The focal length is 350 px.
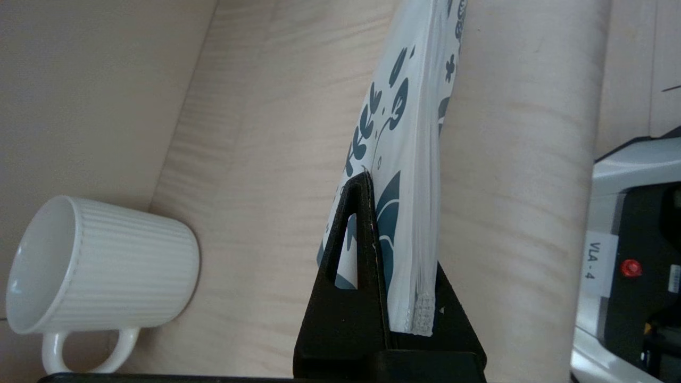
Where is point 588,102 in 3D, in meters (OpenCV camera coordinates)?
(0.137, -0.050, 0.191)

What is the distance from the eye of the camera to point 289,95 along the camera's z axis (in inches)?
11.55

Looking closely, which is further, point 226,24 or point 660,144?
point 660,144

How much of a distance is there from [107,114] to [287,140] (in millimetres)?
182

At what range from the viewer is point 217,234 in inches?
11.49

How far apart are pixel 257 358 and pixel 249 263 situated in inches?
2.66

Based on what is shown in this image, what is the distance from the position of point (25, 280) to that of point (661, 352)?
0.784 metres

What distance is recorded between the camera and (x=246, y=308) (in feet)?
0.841

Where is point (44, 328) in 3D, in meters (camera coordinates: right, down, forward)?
(-0.182, 0.084, 0.215)

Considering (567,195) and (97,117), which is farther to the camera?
(97,117)

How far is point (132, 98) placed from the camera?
340 millimetres

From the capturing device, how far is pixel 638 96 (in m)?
0.770

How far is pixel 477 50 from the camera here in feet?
0.715

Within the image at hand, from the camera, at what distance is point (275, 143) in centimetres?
28.6

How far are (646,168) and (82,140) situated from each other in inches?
29.76

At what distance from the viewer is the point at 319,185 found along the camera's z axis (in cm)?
25.2

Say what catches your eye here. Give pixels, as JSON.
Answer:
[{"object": "bag", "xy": [409, 159]}]

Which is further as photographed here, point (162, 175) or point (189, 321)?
point (162, 175)
